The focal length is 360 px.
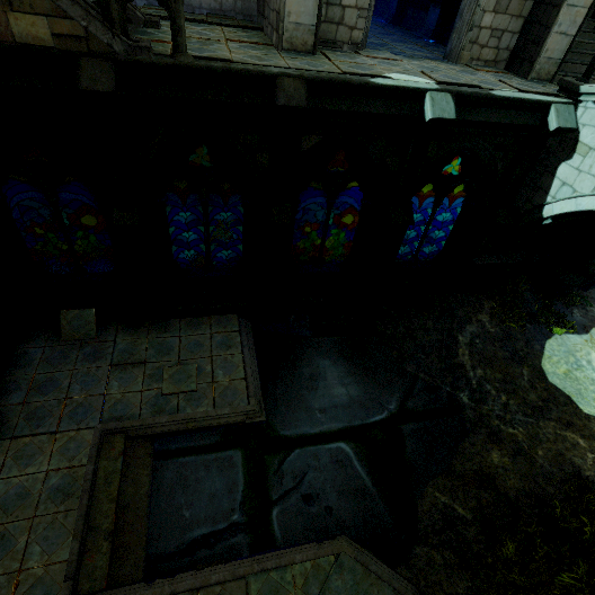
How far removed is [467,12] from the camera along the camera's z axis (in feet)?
30.1

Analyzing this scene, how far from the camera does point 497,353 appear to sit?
1045cm

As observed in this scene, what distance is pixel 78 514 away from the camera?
6546mm

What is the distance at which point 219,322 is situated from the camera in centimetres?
1029

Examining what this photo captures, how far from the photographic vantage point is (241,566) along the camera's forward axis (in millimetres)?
6306

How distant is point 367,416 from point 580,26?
10952mm

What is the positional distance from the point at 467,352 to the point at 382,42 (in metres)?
9.50

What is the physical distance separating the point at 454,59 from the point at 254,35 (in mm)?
5427

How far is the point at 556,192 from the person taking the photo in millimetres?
8923

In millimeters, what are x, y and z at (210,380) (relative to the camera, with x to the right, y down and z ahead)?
(-2142, 2053, 8925)

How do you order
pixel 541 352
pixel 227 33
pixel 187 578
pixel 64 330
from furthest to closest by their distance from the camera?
1. pixel 541 352
2. pixel 64 330
3. pixel 227 33
4. pixel 187 578

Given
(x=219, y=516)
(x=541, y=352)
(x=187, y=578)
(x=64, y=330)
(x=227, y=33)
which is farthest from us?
(x=541, y=352)

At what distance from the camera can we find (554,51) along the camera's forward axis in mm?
9091

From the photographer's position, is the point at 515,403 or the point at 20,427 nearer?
the point at 20,427

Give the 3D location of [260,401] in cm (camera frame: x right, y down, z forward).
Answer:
(-88, 255, 877)

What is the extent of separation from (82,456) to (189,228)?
16.3 metres

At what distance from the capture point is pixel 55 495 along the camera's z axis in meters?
6.78

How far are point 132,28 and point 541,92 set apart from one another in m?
8.99

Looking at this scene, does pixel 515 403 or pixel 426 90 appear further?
pixel 515 403

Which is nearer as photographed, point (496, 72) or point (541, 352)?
point (496, 72)

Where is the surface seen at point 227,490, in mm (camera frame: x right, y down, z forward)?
(-1439, 3983, 7393)

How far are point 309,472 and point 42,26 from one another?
9.22 m

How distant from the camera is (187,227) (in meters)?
21.7
